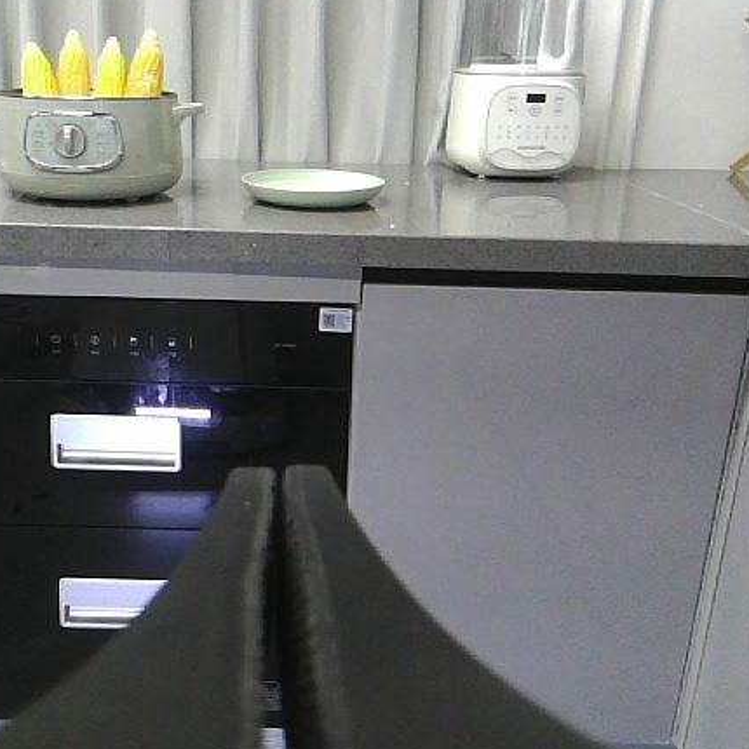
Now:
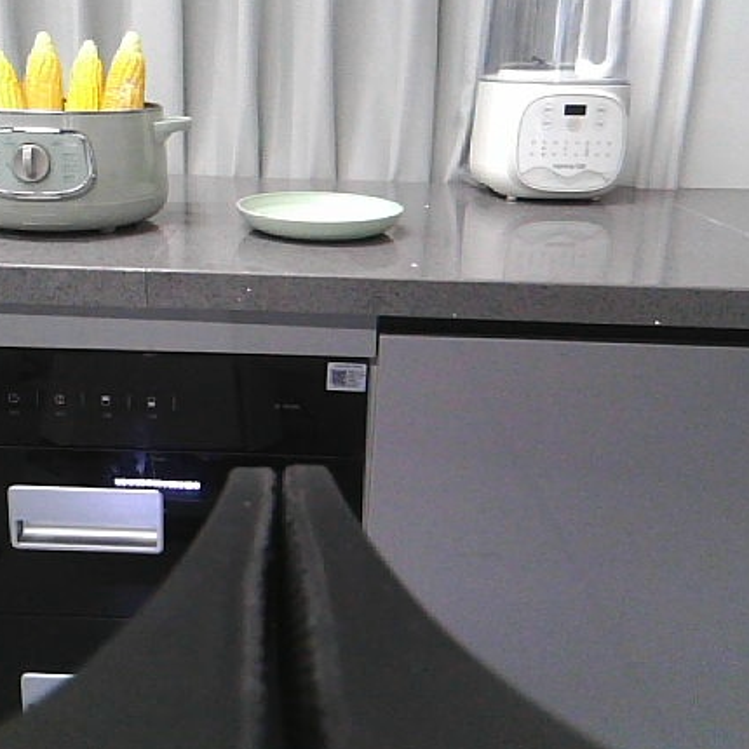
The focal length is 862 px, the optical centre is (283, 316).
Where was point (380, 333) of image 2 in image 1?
[364, 282]
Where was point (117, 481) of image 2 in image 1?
[141, 410]
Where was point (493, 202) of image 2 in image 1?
[466, 181]
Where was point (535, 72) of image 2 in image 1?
[502, 65]
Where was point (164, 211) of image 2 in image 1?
[178, 186]
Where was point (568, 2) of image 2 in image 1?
[532, 4]
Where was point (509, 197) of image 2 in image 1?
[480, 176]
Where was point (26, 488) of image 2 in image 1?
[65, 416]
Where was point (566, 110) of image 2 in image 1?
[529, 98]
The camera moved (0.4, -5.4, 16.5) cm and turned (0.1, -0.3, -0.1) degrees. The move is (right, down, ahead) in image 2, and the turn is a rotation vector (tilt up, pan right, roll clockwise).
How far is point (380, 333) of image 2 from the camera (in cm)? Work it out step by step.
In image 1: (364, 282)
Lens distortion: small
Without the rotation = (364, 282) rotated by (-0.1, 0.3, 0.1) degrees = (369, 284)
Shift in y = 284 - 333 = -49 px
Pixels from centre = 284 - 316 = -32 px
Depth = (focal length · move down - pixels from centre · move ahead) / shift = (862 · (-5.4) - (-32) · 16.5) / (-49) = (-4654.8 - (-528)) / (-49) = -4126.8 / (-49) = 84.2 cm
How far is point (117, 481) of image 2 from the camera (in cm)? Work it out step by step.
In image 1: (141, 410)
Lens distortion: small
Without the rotation = (141, 410) rotated by (-0.1, 0.3, 0.1) degrees = (145, 411)
Shift in y = 411 - 481 = -70 px
Pixels from centre = 411 - 316 = 95 px
Depth = (focal length · move down - pixels from centre · move ahead) / shift = (862 · (-5.4) - 95 · 16.5) / (-70) = (-4654.8 - 1567.5) / (-70) = -6222.3 / (-70) = 88.9 cm
